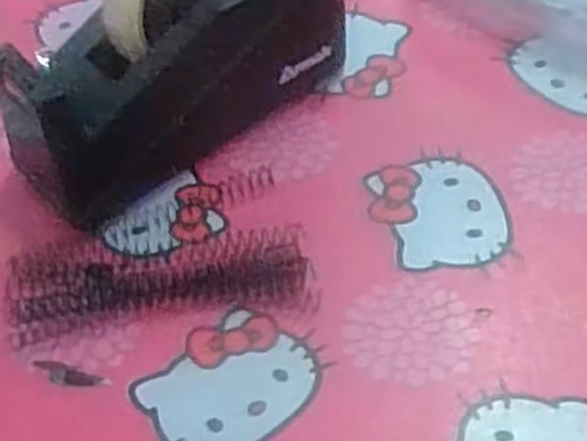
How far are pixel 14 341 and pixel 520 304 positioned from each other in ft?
0.870

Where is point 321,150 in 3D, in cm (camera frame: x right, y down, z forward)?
(1.7, -4.3, 55.4)

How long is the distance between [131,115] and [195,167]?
0.182ft

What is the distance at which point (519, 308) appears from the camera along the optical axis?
47.0 cm

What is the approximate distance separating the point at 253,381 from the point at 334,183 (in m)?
0.138

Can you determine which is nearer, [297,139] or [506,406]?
[506,406]

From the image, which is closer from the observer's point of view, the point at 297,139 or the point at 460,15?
the point at 297,139

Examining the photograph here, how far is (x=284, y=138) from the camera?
0.560 m

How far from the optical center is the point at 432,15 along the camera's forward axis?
0.624 metres

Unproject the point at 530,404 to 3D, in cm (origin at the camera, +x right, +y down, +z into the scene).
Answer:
(11.5, 8.9, 43.3)

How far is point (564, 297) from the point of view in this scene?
47.3 cm

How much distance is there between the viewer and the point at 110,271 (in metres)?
0.501

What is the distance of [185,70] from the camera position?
0.514m

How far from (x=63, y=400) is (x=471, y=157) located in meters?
0.270

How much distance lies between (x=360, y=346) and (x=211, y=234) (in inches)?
4.37

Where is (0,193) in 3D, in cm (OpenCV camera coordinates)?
(-17.4, -1.6, 54.8)

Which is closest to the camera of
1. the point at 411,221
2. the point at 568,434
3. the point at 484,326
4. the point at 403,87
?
the point at 568,434

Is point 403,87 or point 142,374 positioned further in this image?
point 403,87

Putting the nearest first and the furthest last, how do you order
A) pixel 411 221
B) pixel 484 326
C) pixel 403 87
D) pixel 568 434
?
pixel 568 434 < pixel 484 326 < pixel 411 221 < pixel 403 87

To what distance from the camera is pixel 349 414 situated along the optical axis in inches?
17.29

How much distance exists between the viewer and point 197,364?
46.5 centimetres

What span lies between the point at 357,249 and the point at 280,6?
0.495 ft

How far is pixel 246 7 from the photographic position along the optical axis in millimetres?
522
